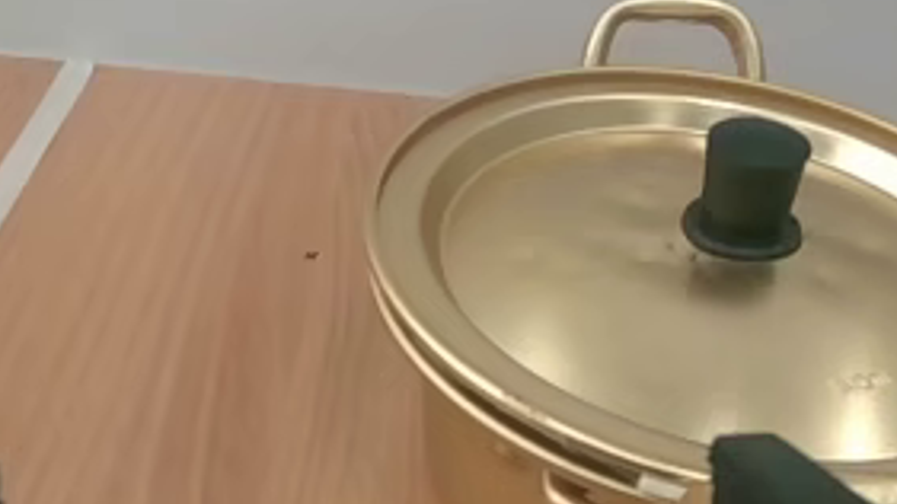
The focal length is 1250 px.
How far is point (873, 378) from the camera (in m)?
0.25
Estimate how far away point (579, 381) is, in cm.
24.2
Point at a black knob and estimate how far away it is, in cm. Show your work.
Location: (745, 192)
Edge pixels: (739, 263), (751, 117)
Size in pixels = √((751 − 739)² + (263 − 117)²) = 146 px
True size ≈ 3.3 cm
Depth = focal length × true size ÷ size in pixels = 1250 × 3.3 ÷ 146 = 28.3 cm
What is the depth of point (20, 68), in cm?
47.8
